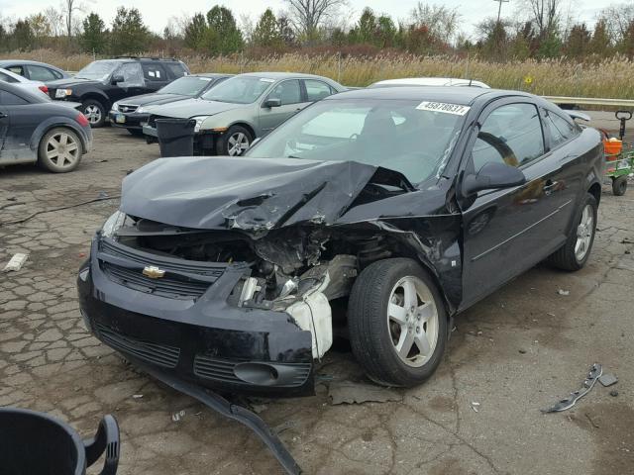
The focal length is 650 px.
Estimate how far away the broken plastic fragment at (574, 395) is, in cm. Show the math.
Endpoints: (548, 413), (601, 365)
Actual size ≈ 39.9 cm
Size in pixels = √((601 − 548)² + (413 − 365)²) = 72 px
Distance from the camera = focal length × actual size ÷ size in pixels = 650 × 39.9 ÷ 72 = 360.2 cm
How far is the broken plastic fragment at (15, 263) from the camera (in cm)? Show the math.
Endpoints: (2, 270), (28, 255)
Actual size ≈ 25.6 cm
Size in pixels = √((28 − 2)² + (270 − 255)²) = 30 px
Distance from the camera = focal length × actual size ÷ size in pixels = 650 × 25.6 ÷ 30 = 554.7 cm
